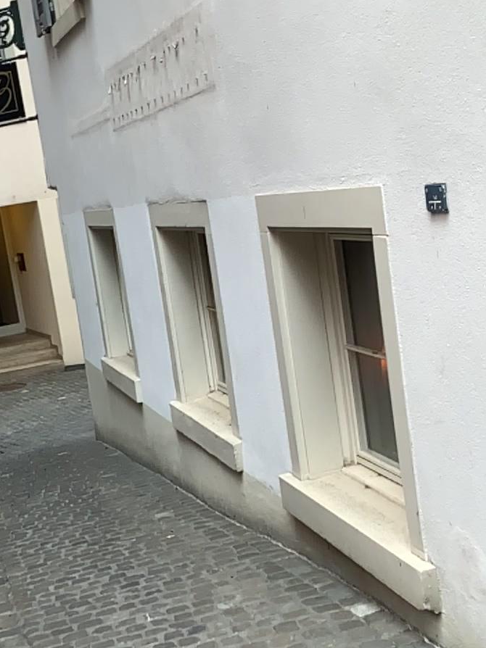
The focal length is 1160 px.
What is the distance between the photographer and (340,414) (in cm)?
461

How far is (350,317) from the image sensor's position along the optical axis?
449 centimetres

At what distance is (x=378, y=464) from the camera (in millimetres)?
4345

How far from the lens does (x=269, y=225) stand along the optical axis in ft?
15.9

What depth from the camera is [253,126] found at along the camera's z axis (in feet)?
14.8

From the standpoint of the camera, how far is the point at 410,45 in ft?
10.2

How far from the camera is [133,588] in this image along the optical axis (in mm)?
4900
